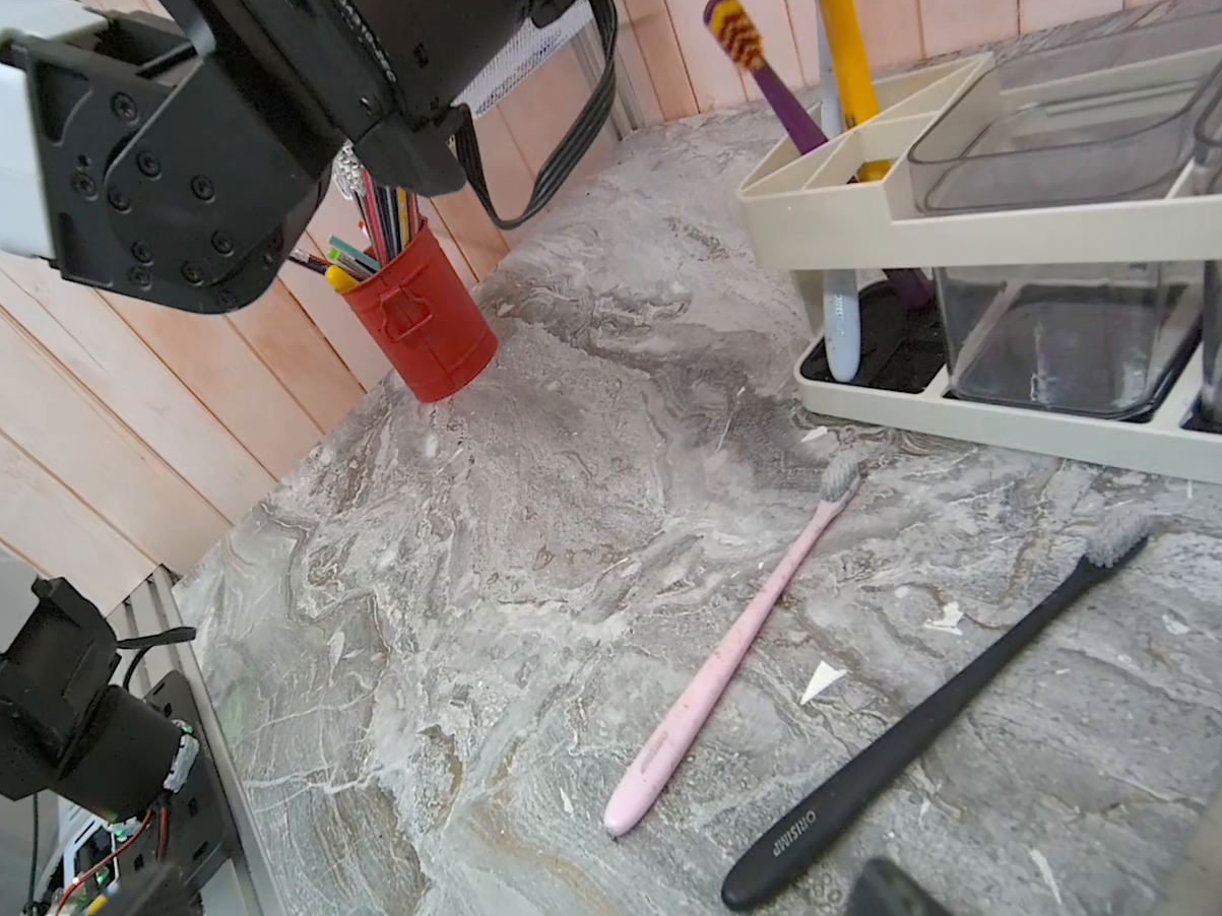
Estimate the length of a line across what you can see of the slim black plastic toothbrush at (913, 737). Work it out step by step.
Physical size ~ 18.8 cm
Edges: (725, 906), (1155, 520)
Size in the image = sqrt((1155 - 725)**2 + (906 - 520)**2) = 578 px
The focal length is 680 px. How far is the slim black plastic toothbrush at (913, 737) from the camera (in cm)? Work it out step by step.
Distance = focal length * physical size / size in the image = 680 * 18.8 / 578 = 22.1 cm
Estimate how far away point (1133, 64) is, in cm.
22.9
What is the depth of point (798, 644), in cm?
27.9
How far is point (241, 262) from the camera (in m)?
0.199
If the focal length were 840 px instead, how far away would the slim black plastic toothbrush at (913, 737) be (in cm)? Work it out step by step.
Distance = focal length * physical size / size in the image = 840 * 18.8 / 578 = 27.3 cm
